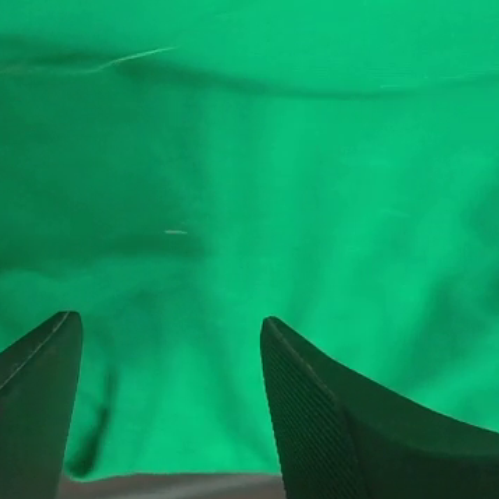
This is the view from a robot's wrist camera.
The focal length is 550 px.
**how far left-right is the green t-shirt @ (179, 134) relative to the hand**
right by 0.4 cm

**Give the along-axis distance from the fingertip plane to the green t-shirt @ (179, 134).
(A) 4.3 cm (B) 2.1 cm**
(A) 4.3 cm

